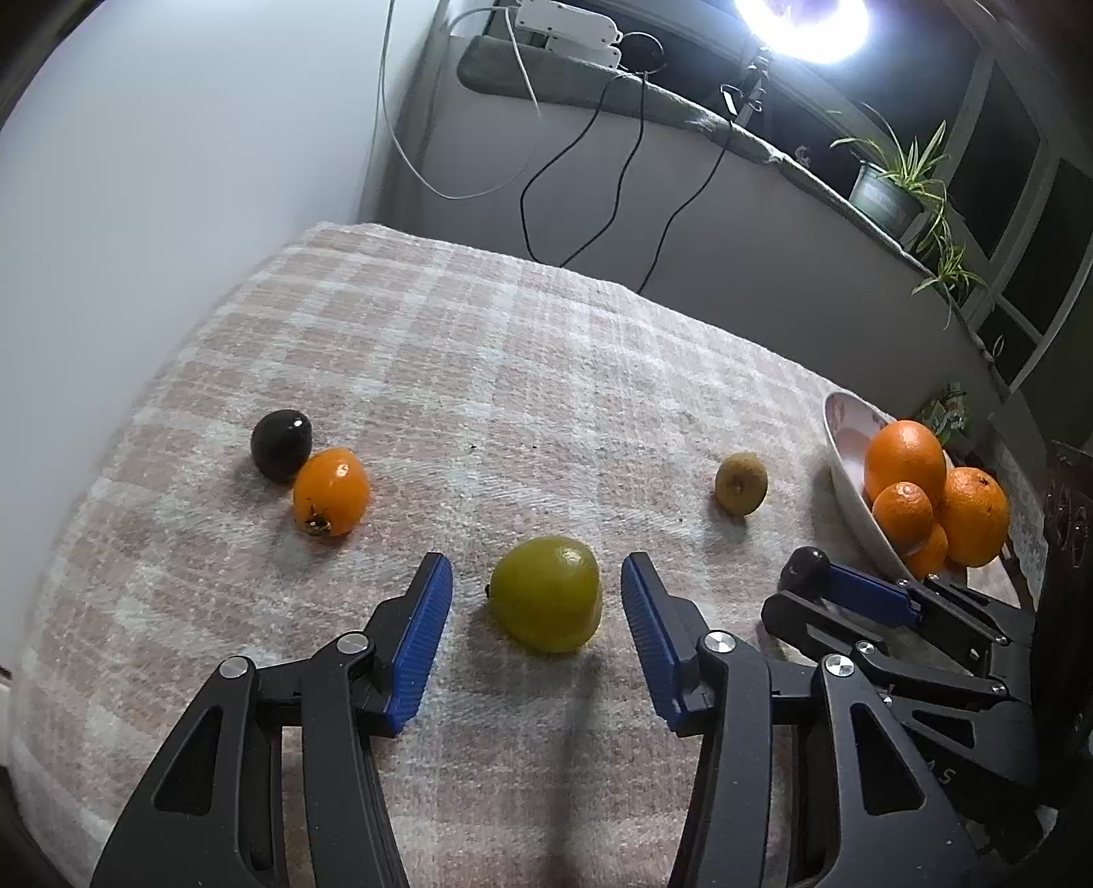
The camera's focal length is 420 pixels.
- Is the glossy dark fruit at pixel <281, 445> at a larger or smaller distance from the camera than the pink-and-white checked cloth at pixel <478, 355>? Say farther or closer.
- Closer
- quick one: in the image, would the glossy dark fruit at pixel <281, 445> go down or up to get to the smooth yellow-green fruit at pixel <546, 592>?
- Down
- With fingers that open to 10 mm, is the smooth yellow-green fruit at pixel <546, 592> narrow enough for the gripper to close around it?
- No
- Please say whether the pink-and-white checked cloth at pixel <478, 355> appears left or right of the glossy dark fruit at pixel <281, 445> in the photo.
- Right
